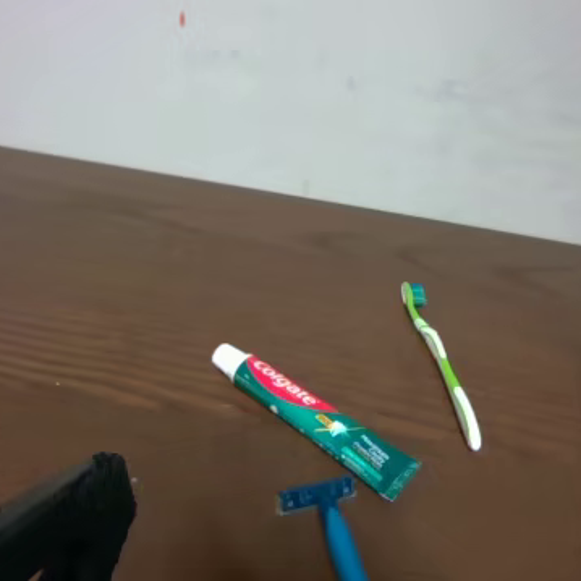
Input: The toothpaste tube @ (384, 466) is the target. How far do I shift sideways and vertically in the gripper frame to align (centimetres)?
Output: right 0.9cm, down 14.4cm
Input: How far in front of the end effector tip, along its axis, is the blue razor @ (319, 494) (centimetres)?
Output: 13.3cm
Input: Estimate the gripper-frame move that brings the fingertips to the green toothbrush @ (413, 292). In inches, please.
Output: right 1.5in, down 5.0in, forward 13.2in
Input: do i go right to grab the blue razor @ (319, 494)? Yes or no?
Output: no
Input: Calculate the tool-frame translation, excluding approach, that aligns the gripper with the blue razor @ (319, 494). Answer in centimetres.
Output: left 2.6cm, down 14.9cm
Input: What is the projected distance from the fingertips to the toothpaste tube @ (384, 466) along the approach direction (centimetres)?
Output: 14.9cm
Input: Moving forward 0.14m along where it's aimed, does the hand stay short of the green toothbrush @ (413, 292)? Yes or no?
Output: yes
